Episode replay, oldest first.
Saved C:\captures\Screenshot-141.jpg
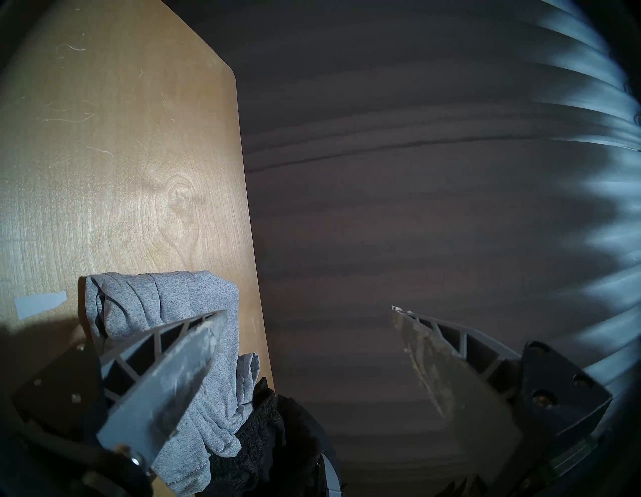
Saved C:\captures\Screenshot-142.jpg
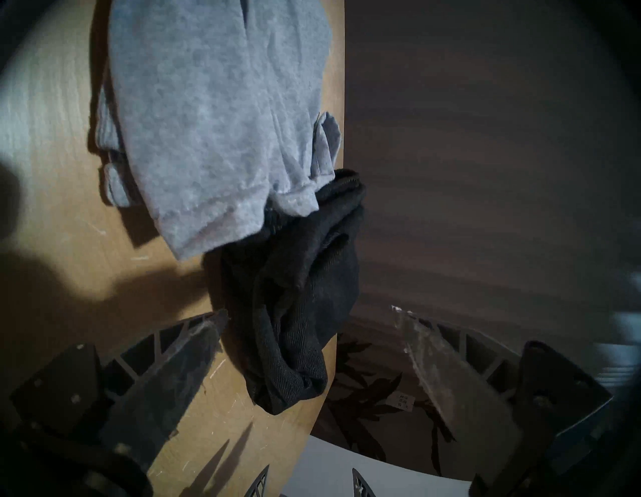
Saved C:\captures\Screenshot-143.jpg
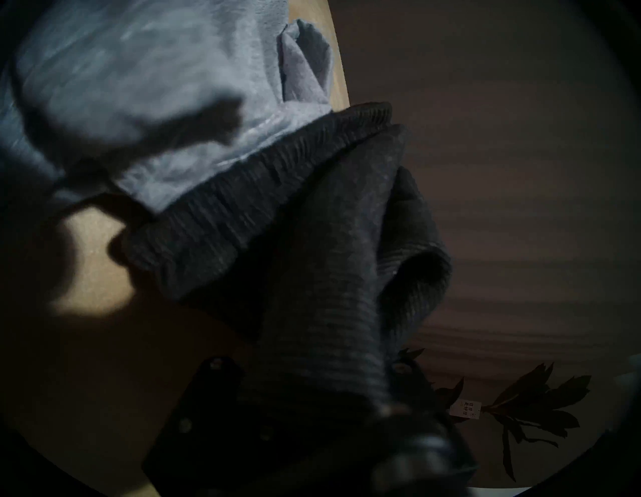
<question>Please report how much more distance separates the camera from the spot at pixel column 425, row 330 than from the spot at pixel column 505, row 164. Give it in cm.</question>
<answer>~47.0cm</answer>
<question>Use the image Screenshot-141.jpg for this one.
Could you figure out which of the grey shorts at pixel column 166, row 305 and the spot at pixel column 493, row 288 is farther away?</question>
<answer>the spot at pixel column 493, row 288</answer>
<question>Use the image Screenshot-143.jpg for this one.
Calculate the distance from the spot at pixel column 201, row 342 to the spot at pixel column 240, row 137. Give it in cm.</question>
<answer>~9.0cm</answer>
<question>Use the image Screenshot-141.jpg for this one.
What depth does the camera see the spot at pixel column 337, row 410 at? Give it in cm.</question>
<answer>~102.6cm</answer>
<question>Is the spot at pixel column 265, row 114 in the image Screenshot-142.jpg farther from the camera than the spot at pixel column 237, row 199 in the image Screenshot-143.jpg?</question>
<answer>yes</answer>
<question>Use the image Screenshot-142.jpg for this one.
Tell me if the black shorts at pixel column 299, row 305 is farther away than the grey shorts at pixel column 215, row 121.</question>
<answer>yes</answer>
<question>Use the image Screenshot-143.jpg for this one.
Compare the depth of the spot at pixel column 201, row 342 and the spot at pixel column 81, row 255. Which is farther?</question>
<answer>the spot at pixel column 201, row 342</answer>
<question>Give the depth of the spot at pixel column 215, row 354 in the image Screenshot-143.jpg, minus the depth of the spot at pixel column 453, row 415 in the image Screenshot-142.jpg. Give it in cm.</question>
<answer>4.7cm</answer>
